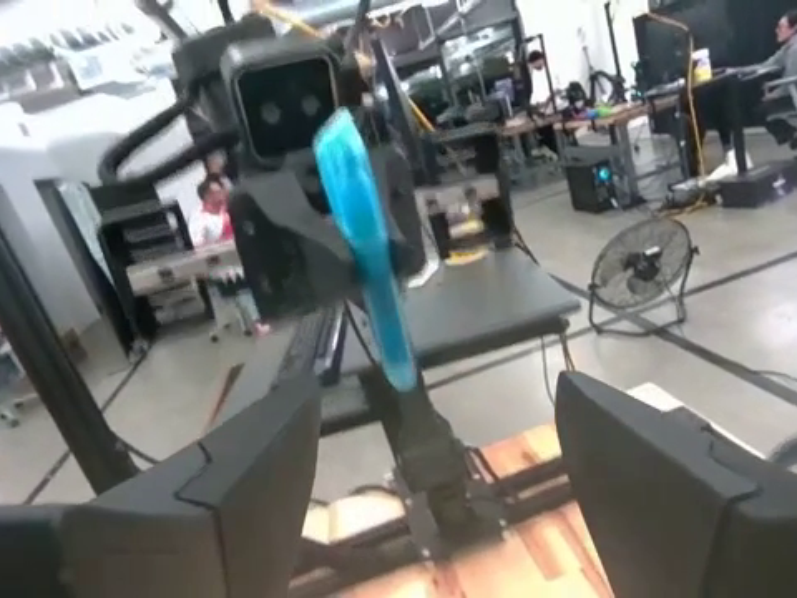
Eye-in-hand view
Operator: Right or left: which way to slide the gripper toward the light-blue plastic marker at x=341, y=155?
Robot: left
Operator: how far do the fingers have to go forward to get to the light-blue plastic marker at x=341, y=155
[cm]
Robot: about 6.8 centimetres
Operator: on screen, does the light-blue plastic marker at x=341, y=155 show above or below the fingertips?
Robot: above
